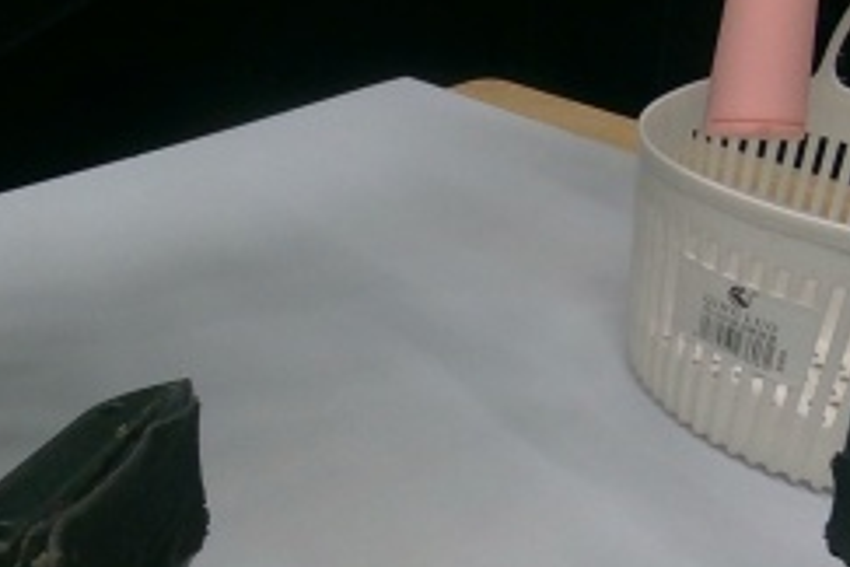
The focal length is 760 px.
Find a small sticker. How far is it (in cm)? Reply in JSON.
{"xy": [757, 327], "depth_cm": 23.7}
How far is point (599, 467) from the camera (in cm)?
27.8
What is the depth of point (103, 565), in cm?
7.2
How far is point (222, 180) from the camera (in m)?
0.503
